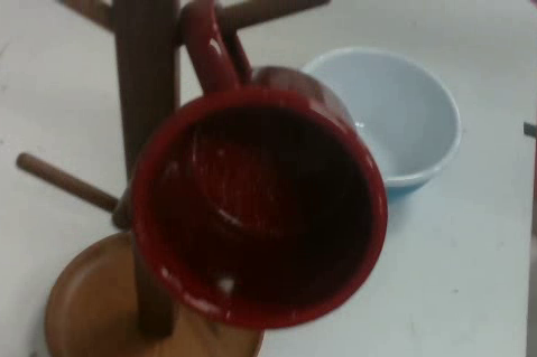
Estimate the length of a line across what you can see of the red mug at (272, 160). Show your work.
Physical span ~ 10.5 cm
Opposite edges: (224, 321), (299, 73)
Span in pixels = sqrt((299 - 224)**2 + (321 - 73)**2) = 259 px
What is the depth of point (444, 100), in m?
0.57
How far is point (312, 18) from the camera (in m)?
0.70
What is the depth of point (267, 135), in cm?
31.3
